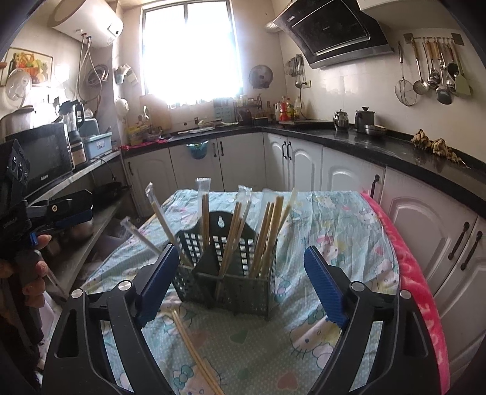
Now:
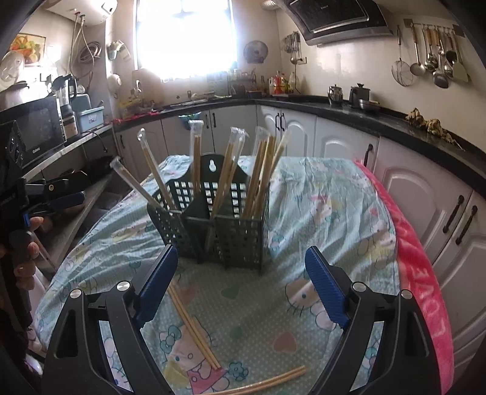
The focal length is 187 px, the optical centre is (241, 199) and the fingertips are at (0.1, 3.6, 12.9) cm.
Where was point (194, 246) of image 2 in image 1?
[205, 295]
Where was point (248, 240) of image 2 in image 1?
[256, 289]
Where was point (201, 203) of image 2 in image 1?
[210, 255]
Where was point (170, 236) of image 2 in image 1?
[181, 284]
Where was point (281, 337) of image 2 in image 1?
[284, 377]
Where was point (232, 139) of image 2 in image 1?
[240, 197]
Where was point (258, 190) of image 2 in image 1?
[266, 247]
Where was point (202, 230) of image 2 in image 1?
[212, 282]
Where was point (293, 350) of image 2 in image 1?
[295, 387]
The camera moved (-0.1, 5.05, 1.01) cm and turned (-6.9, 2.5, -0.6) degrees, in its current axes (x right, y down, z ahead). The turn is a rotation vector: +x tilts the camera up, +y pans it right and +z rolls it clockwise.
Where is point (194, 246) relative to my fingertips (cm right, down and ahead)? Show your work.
In image 1: (205, 295)
Lens distortion: too large to triangulate
Estimated depth ≈ 28.2 cm
Right of the camera ≈ -7.4 cm
Down from the camera ≈ 7.4 cm
From the fingertips = (right, down, depth) - fingertips = (-7.4, 7.4, 28.2) - (0.1, 3.6, 12.9) = (-7.5, 3.8, 15.3) cm
Between the fingers? no
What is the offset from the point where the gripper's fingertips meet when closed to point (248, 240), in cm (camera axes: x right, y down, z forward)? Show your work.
In image 1: (256, 289)
Lens distortion: too large to triangulate
Estimated depth ≈ 24.5 cm
Right of the camera = (x - centre x) * depth / focal length = (248 - 241) * 24.5 / 187 = 0.9 cm
Down from the camera = (y - centre y) * depth / focal length = (240 - 199) * 24.5 / 187 = 5.4 cm
From the fingertips = (right, down, depth) - fingertips = (0.9, 5.4, 24.5) - (0.1, 3.6, 12.9) = (0.8, 1.8, 11.6) cm
Between the fingers? no
